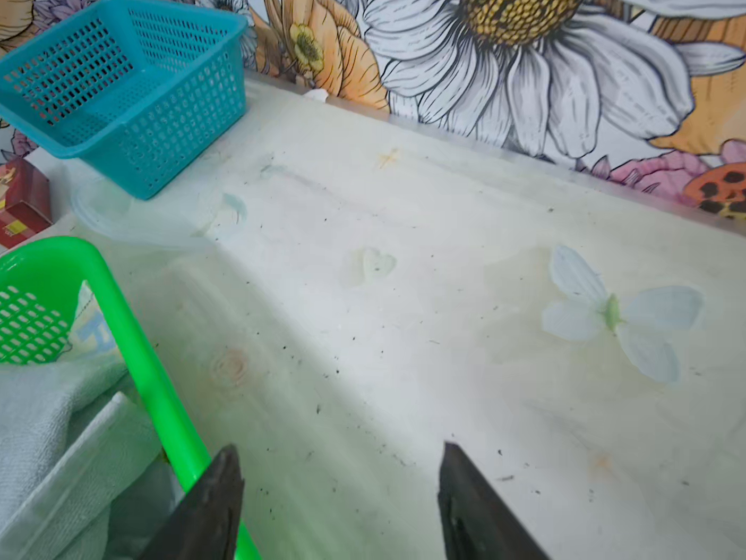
### The green basket at (0, 319) would fall on which page of a book spread, left or right, if the image is printed as-is?
a: right
b: left
b

### If the light grey towel at (43, 446) were shoved to the left across the picture, would it head toward the edge or the middle?
a: the edge
b: the middle
a

### Which way should I slide the crop box to centre the light grey towel at (43, 446), right or left?
a: right
b: left
b

